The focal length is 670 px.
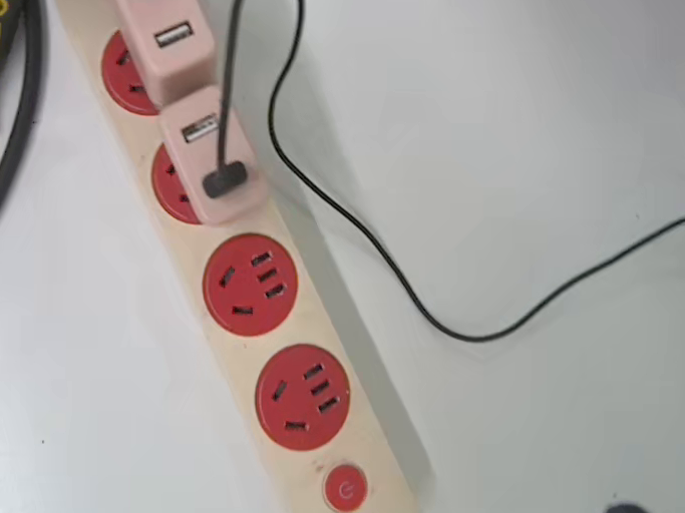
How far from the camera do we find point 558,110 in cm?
33.7

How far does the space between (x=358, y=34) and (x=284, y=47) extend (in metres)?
0.036

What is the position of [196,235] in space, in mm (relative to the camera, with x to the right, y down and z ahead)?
(-59, -8, 262)

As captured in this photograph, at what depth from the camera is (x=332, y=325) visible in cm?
27.6

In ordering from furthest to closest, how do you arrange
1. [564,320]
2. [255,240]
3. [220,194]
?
[564,320] > [255,240] > [220,194]

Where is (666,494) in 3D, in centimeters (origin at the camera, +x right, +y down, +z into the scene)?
(14.8, 10.1, 34.5)

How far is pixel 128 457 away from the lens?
281 millimetres

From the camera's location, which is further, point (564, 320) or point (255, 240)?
point (564, 320)

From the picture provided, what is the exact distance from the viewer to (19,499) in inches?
10.60

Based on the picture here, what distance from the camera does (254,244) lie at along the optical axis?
0.874 feet

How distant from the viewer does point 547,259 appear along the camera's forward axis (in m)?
0.333

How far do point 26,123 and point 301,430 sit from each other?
0.162 meters

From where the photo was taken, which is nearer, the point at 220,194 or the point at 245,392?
the point at 220,194

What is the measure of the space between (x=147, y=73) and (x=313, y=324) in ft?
0.369

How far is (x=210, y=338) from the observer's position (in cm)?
26.5

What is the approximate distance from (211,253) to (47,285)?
0.072 meters

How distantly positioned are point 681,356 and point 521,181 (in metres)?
0.111

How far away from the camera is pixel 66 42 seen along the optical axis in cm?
27.6

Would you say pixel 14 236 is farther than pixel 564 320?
No

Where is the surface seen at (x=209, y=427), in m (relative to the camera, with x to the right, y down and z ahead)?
(-0.058, 0.065, 0.289)

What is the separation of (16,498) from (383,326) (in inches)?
6.48

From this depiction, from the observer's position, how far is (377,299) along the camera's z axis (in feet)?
1.017

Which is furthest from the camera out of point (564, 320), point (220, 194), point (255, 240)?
point (564, 320)
